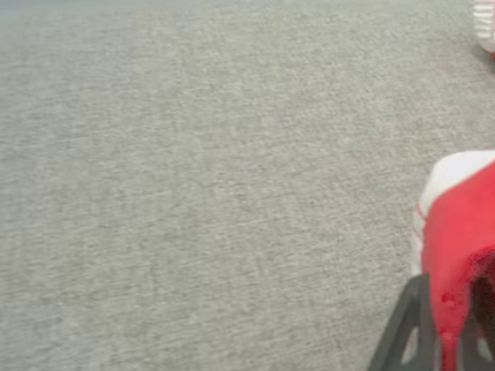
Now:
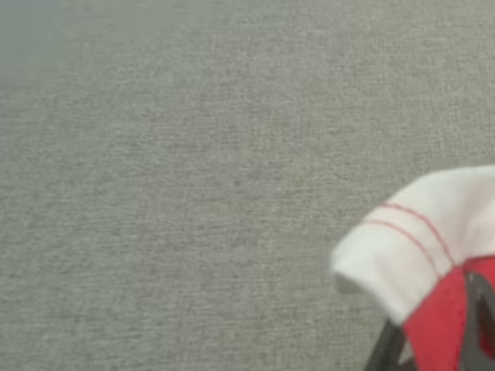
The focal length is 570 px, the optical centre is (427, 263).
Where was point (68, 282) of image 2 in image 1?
out of view
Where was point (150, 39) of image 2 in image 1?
out of view
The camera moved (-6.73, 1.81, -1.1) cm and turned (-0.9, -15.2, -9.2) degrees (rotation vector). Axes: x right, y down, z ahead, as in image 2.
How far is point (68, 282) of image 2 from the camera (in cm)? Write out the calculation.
In image 1: out of view, so can't triangulate
Depth ≈ 14.6 cm
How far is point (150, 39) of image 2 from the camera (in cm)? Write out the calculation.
In image 1: out of view, so can't triangulate
Depth ≈ 22.8 cm
